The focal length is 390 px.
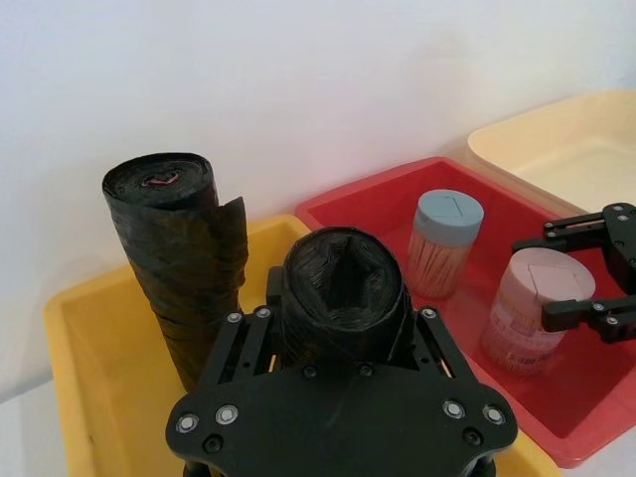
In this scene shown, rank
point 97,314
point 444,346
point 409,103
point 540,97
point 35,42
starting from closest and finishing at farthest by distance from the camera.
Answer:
point 444,346 < point 35,42 < point 97,314 < point 409,103 < point 540,97

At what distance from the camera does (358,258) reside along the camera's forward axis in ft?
0.480

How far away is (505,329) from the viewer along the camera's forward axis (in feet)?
0.898

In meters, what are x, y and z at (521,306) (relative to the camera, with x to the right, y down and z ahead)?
(0.134, 0.044, 0.254)

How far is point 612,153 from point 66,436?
2.348 ft

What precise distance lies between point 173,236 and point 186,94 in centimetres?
11.5

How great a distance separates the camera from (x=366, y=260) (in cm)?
14.5

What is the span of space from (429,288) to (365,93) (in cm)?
17.2

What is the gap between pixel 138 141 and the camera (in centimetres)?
23.3

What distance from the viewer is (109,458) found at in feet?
0.673

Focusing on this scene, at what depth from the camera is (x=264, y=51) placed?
0.251m

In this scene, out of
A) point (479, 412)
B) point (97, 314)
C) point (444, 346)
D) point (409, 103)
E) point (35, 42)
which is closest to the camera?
point (479, 412)

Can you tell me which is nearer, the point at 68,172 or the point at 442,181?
the point at 68,172

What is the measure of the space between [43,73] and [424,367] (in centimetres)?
22.4

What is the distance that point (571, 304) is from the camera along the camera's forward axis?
0.729 feet

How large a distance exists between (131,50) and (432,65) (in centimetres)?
26.0

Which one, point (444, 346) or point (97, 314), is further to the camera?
point (97, 314)

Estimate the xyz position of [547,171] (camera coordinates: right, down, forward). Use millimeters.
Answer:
(312, -93, 526)

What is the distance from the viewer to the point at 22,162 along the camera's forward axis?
208 mm

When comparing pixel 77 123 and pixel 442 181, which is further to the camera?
pixel 442 181

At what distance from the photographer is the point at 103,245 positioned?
0.849 ft

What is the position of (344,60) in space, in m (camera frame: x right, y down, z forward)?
(0.020, -0.135, 0.293)

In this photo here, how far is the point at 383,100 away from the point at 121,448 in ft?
1.050
